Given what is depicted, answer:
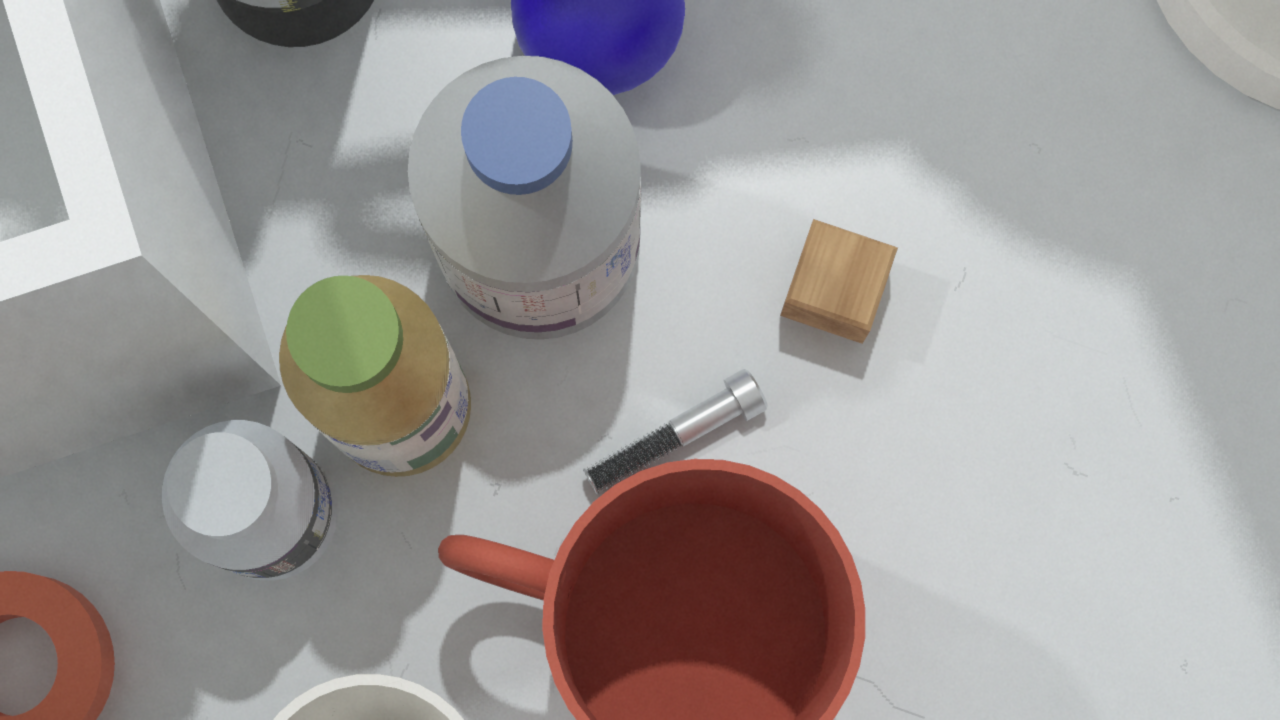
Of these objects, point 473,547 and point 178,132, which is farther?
point 178,132

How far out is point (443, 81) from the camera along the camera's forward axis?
790 millimetres

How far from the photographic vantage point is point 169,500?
67.5cm

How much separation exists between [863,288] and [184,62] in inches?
9.50

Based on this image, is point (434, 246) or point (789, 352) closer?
point (434, 246)

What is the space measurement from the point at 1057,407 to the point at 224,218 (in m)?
0.281

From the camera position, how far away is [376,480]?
770mm

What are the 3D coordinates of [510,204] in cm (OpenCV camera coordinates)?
(-3.6, -4.3, 65.5)

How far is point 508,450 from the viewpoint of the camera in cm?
77.1

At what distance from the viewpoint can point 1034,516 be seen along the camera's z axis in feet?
2.520

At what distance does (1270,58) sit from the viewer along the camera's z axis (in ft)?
2.480

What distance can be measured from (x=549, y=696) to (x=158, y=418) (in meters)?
0.155

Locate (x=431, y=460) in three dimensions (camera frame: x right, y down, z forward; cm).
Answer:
(-6.7, 3.2, 75.4)

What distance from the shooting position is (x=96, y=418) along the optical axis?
28.64 inches

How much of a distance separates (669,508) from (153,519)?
0.169 m

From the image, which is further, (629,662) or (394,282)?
(629,662)

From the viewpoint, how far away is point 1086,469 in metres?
0.771
